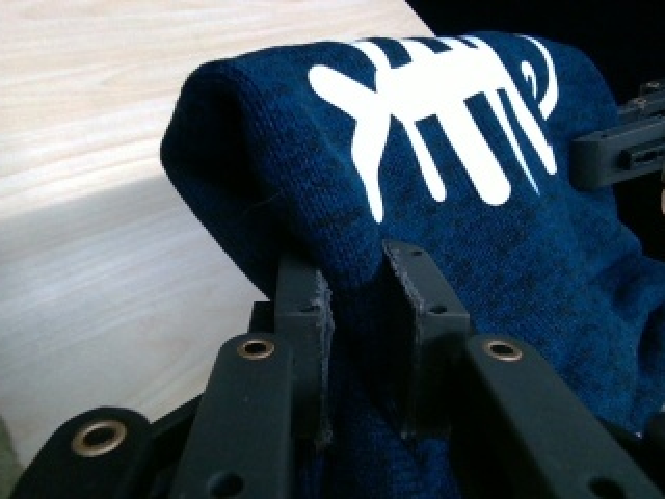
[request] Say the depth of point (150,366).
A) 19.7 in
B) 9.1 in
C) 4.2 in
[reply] B
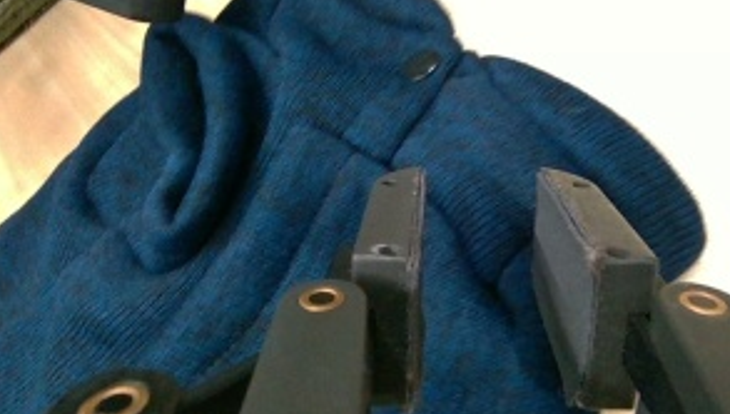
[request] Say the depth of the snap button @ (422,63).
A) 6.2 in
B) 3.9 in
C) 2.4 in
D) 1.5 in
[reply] A
